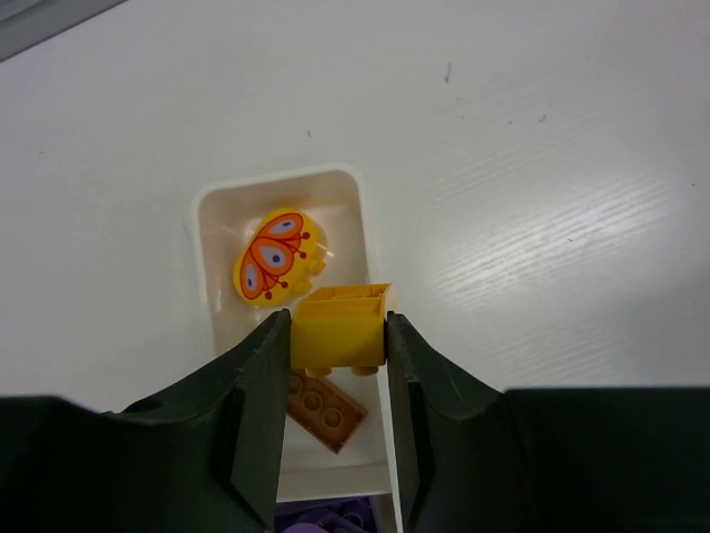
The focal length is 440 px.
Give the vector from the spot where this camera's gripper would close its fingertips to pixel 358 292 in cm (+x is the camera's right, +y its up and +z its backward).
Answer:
(0.7, 0.8, -2.5)

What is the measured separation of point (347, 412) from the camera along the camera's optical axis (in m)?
0.269

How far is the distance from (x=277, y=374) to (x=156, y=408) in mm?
47

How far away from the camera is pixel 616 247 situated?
268mm

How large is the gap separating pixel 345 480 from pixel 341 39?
0.285 m

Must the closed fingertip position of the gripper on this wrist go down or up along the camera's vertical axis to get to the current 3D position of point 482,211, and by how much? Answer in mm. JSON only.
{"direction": "up", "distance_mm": 54}

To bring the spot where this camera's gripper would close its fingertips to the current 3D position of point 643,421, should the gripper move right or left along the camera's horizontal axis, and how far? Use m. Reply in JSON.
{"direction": "right", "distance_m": 0.028}

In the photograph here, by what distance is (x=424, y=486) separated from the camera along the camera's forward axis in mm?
65

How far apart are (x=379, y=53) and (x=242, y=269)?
0.558ft

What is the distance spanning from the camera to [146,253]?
30.5 centimetres

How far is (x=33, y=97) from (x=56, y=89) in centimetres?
1.9

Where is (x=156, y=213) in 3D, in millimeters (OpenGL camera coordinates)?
(-143, 38, -306)

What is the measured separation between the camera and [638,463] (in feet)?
0.099

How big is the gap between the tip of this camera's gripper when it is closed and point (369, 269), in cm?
8.8

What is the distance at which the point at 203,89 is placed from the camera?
0.305 metres

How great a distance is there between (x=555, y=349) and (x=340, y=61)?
23.5 cm

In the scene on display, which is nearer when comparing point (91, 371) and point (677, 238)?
point (677, 238)

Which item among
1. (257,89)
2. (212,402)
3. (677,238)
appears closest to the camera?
(212,402)

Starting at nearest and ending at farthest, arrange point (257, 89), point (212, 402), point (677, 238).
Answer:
point (212, 402)
point (677, 238)
point (257, 89)

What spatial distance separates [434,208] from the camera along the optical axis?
0.283 metres

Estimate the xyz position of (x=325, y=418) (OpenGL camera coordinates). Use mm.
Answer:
(-21, -94, -271)

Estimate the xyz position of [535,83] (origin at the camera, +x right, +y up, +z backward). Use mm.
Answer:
(113, 118, -278)

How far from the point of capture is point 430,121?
0.936 ft

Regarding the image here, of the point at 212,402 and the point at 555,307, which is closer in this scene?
the point at 212,402

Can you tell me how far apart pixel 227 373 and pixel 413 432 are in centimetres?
4.1

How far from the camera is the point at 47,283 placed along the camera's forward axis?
0.314 m
